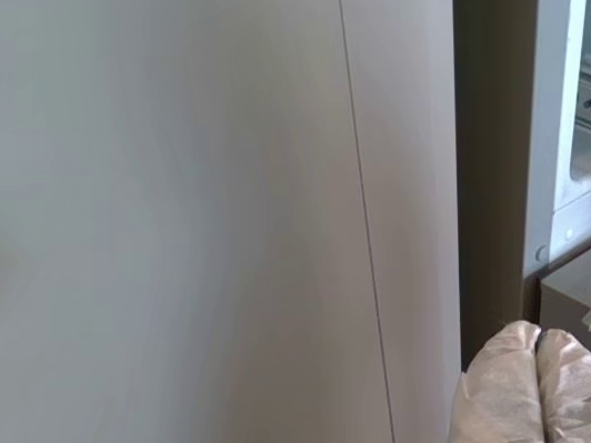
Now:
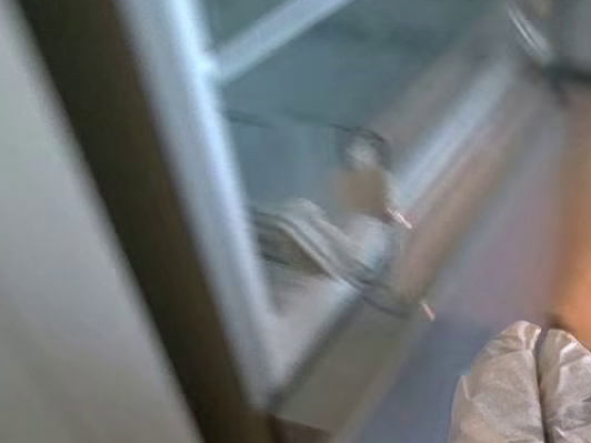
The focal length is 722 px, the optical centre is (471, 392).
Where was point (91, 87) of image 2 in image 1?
out of view
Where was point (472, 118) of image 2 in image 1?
out of view
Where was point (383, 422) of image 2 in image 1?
out of view
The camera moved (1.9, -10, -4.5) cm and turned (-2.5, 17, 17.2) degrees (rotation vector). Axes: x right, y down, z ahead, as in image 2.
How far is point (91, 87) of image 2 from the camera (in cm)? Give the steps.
Match in image 1: out of view, so can't triangulate
Depth by eye ≈ 32.4 cm
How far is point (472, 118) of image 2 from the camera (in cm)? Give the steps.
Match in image 1: out of view, so can't triangulate
Depth by eye ≈ 74.3 cm
